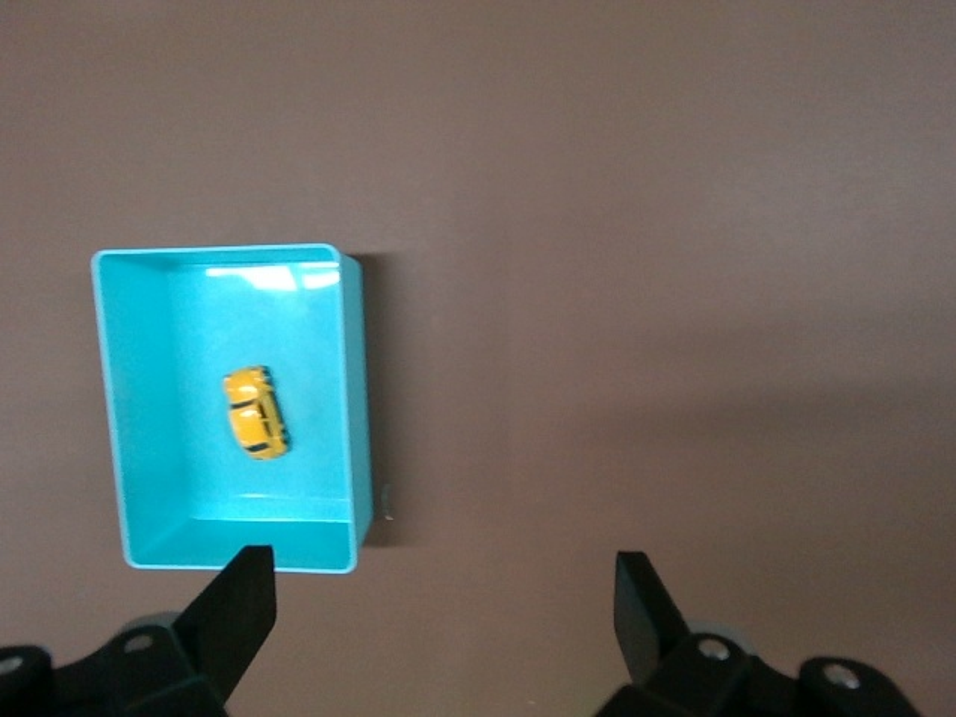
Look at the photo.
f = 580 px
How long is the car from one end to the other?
10.4 centimeters
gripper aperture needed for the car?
5.1 centimeters
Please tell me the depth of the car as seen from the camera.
63.3 centimeters
